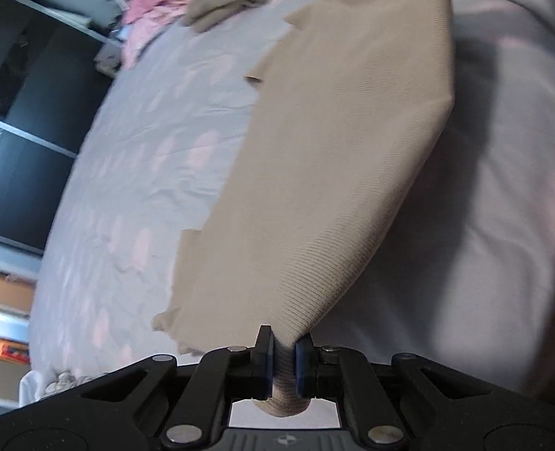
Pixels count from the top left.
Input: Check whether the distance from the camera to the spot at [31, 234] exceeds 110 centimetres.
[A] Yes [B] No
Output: [A] Yes
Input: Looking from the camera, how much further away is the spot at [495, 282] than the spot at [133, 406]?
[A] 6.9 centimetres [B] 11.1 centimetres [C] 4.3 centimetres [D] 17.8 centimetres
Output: [B] 11.1 centimetres
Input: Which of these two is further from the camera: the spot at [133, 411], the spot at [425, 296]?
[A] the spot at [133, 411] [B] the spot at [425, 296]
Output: [B] the spot at [425, 296]
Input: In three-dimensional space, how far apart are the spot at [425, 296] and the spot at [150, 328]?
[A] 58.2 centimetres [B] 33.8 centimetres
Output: [B] 33.8 centimetres
